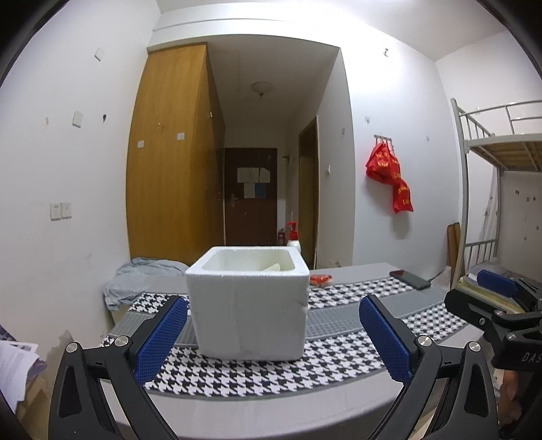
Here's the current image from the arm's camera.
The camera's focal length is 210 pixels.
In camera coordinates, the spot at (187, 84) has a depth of 4.2 feet.
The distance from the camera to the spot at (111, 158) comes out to 3.6 feet.
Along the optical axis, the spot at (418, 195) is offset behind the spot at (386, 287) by 3.5 feet.
